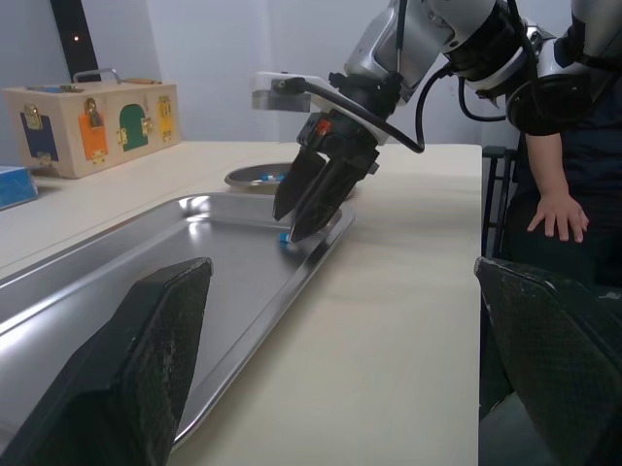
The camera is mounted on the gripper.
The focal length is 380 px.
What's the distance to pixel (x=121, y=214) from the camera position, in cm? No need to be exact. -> ~45 centimeters
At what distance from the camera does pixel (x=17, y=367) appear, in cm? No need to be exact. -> ~22 centimeters
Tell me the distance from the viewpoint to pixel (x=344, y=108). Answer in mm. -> ~273 millimeters
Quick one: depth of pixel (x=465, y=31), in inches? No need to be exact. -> ~12 inches
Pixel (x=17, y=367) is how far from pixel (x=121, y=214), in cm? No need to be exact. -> ~26 centimeters
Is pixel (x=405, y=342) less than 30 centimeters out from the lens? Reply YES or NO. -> YES
